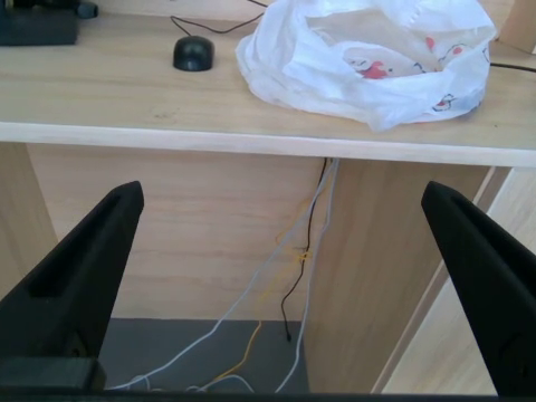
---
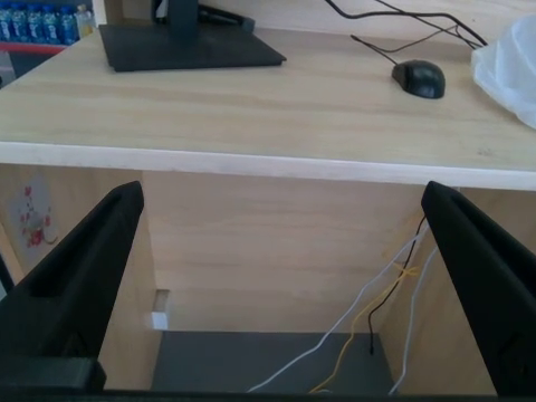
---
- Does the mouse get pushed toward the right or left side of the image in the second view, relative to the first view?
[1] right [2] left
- 1
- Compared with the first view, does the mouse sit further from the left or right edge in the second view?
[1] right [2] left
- 2
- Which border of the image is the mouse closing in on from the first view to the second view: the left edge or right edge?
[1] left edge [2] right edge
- 2
